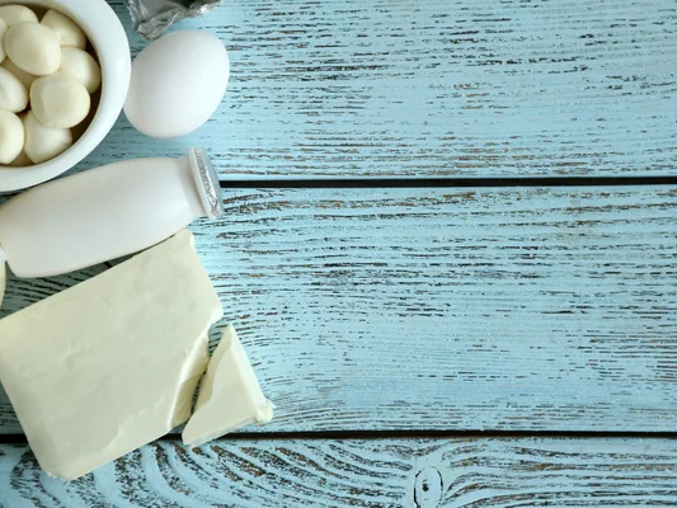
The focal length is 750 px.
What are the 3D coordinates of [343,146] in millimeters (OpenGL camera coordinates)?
(3, 65, -456)

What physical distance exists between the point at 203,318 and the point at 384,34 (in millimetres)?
199

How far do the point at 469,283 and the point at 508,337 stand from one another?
42mm

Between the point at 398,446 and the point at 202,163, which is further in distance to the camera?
the point at 398,446

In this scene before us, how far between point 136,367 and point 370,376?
141 millimetres

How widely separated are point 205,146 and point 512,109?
0.19 metres

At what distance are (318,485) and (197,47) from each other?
0.90 feet

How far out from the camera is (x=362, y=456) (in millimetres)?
475

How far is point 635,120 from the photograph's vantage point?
1.50 feet

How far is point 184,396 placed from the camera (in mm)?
439

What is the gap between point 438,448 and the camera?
1.56 feet

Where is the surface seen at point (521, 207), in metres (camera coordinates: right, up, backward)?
(0.11, 0.03, -0.46)

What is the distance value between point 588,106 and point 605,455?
0.22 m

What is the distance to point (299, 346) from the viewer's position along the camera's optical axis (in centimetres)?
47

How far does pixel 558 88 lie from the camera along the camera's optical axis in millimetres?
455

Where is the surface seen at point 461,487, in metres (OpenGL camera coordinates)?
(0.08, -0.15, -0.48)

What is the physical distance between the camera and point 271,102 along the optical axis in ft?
1.48

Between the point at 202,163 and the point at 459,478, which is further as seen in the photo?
the point at 459,478

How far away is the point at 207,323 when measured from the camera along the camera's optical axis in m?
0.43

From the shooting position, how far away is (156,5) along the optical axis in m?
0.43
